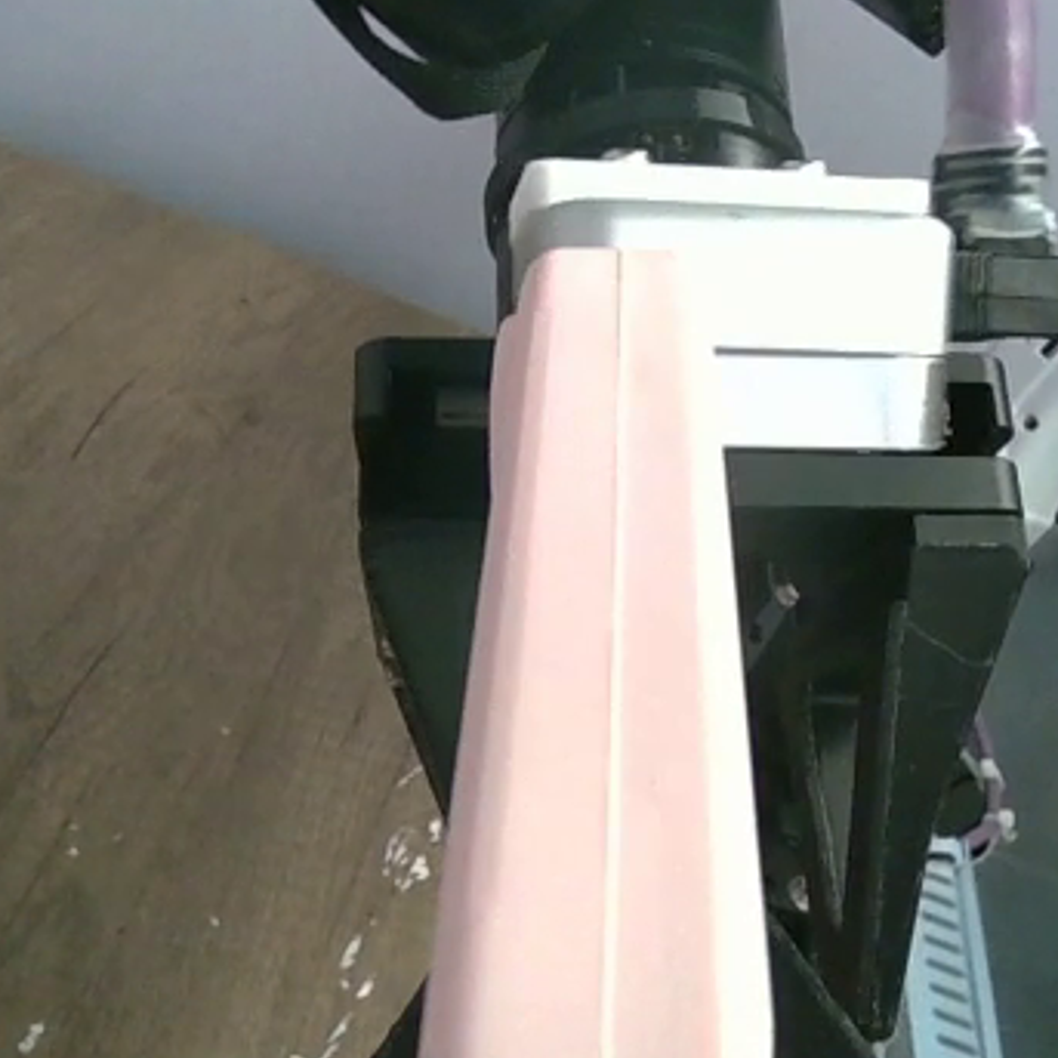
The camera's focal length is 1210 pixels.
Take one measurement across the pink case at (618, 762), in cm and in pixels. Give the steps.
Actual size ≈ 1.7 cm
Edges: (460, 758), (746, 767)
Size in the image = √((746 − 460)² + (767 − 758)²) = 286 px
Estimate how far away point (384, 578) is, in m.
0.17
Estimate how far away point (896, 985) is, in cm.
18.4
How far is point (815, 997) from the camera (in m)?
0.07
